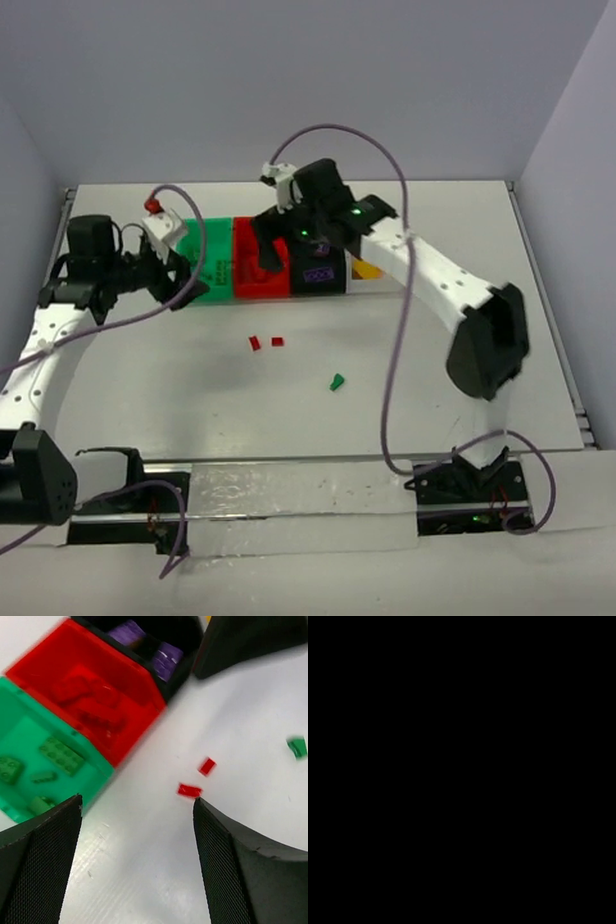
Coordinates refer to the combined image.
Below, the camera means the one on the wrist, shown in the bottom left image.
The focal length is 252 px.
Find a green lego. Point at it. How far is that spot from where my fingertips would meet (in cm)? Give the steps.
Where the fingertips would meet: at (136, 801), depth ~ 14.9 cm
Green lego: at (296, 747), depth ~ 38.4 cm
Forward = object depth - fingertip depth = 38.4 - 14.9 = 23.5 cm
Right of the fingertips ~ 23.8 cm
Down from the fingertips ~ -5.4 cm
Total distance = sqrt(forward**2 + right**2 + down**2) = sqrt(23.5**2 + 23.8**2 + (-5.4)**2) = 33.9 cm
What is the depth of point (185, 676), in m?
0.379
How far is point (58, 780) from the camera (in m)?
0.359
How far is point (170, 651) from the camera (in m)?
0.400
